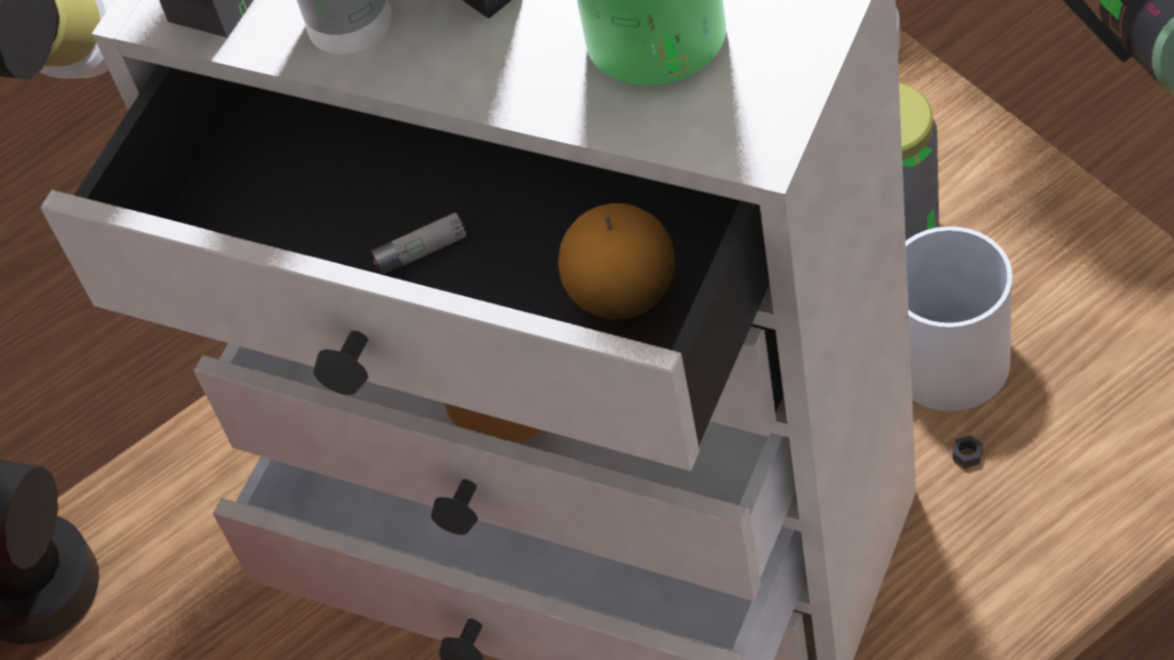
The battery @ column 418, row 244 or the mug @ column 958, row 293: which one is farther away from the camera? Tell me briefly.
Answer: It's the mug.
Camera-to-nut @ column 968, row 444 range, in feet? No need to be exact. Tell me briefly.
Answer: The depth is 5 ft.
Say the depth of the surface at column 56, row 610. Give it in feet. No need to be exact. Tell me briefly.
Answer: Depth: 5 ft.
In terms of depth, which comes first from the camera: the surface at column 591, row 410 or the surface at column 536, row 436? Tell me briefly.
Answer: The surface at column 591, row 410 is nearer the lens.
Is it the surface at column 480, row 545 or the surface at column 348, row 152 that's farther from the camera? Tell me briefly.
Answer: The surface at column 480, row 545 is deeper.
